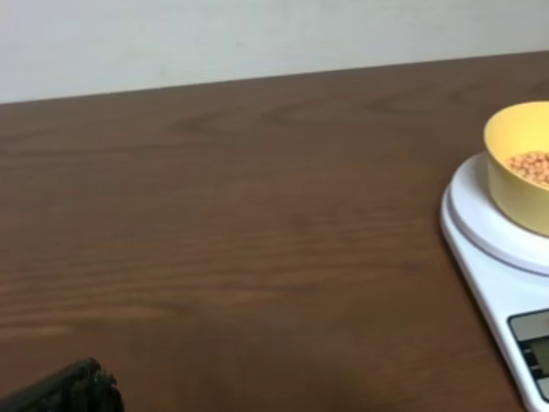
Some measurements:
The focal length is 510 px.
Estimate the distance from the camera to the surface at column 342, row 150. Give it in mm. Around 490mm
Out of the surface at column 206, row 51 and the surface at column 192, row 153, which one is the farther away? The surface at column 206, row 51
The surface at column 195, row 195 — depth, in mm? Around 454mm
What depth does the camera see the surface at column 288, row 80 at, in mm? Around 620mm
